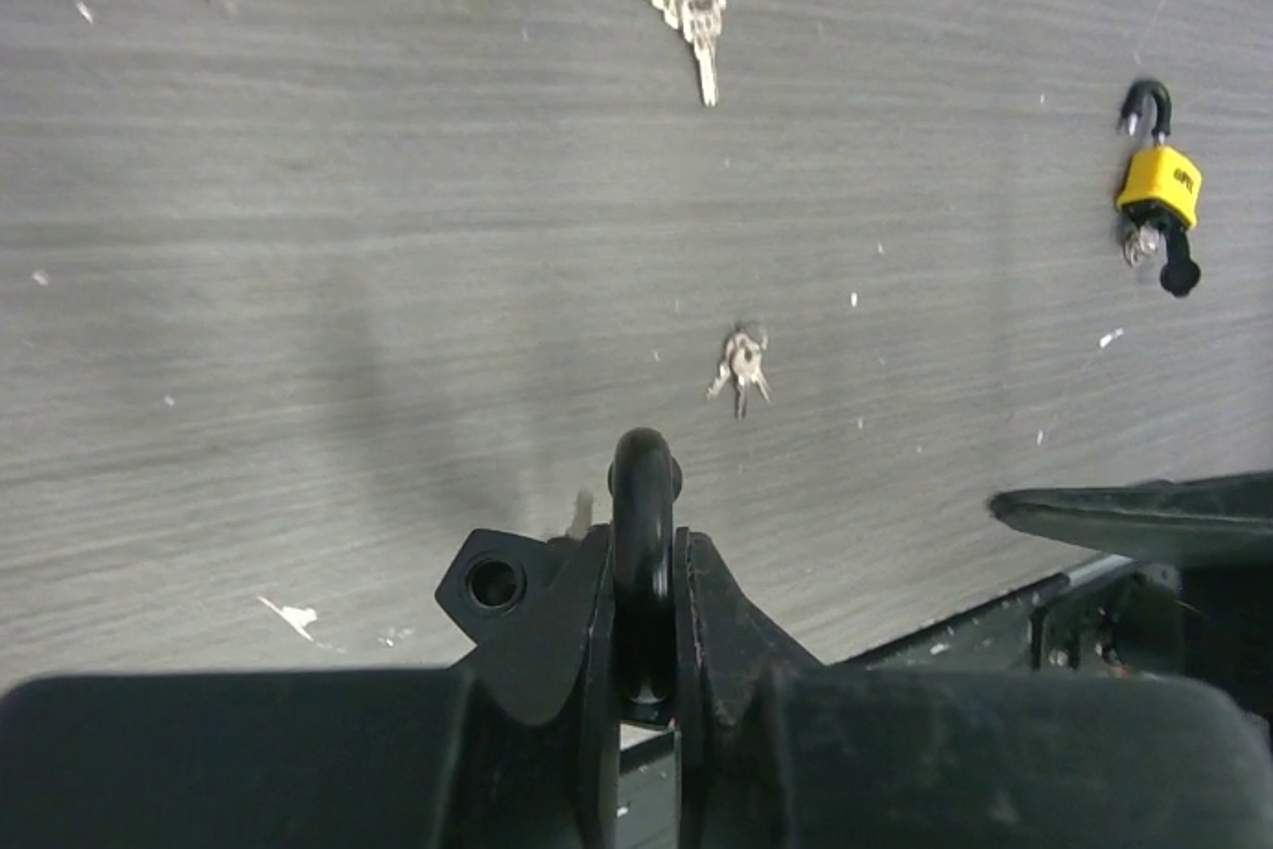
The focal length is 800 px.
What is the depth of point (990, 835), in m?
0.030
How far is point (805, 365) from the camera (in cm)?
37.7
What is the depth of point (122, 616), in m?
0.245
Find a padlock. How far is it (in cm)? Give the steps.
Location: (1159, 197)
Edges: (1124, 187), (1200, 189)
Apparent size = sqrt((1200 - 1124)^2 + (189 - 187)^2) = 76 px
Real size ≈ 4.8 cm
Depth = focal length * real size / apparent size = 800 * 4.8 / 76 = 50.5 cm
